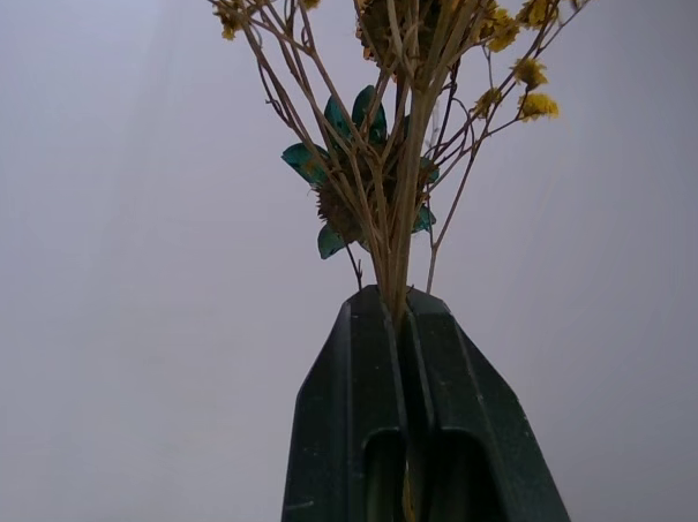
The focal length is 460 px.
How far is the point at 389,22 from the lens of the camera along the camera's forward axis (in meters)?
0.093

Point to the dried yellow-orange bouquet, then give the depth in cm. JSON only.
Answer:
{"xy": [405, 186], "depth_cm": 9.4}

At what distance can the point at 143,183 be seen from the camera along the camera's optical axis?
1.554 ft

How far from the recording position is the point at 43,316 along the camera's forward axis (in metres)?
0.437

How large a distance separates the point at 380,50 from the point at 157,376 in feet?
1.580

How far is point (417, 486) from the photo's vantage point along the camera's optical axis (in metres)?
0.069

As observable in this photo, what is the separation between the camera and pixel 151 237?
0.482 metres

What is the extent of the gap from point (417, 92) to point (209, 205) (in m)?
0.449

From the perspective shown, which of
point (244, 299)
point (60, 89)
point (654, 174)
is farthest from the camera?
point (654, 174)

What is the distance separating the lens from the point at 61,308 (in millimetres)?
445

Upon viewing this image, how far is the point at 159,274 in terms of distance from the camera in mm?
490

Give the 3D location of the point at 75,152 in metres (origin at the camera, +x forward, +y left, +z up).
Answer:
(0.441, 0.270, 0.107)

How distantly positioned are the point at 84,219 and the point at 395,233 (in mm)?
452

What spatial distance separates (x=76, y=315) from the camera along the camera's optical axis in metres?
0.452

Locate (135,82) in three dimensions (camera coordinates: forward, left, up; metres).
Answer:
(0.461, 0.219, 0.184)

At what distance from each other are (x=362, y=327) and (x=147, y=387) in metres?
0.482

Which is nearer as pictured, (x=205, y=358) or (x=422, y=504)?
(x=422, y=504)

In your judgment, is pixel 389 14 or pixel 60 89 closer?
pixel 389 14
